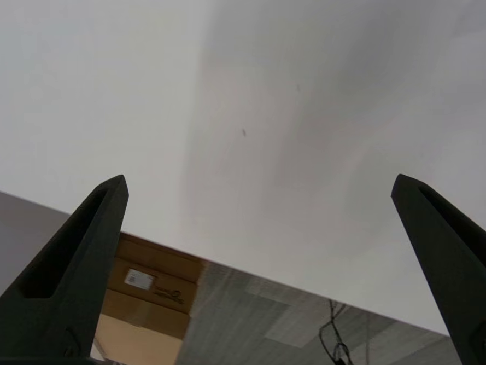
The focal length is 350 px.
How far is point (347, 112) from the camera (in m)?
0.17
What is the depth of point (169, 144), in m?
0.22
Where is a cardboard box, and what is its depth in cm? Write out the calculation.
Location: (138, 281)
Opposite edges: (147, 301), (157, 270)
Apparent size = √((157 - 147)² + (301 - 270)²) = 33 px
Actual size ≈ 8.6 cm
Depth = focal length · actual size / apparent size = 350 · 8.6 / 33 = 91.2 cm
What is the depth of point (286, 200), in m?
0.23
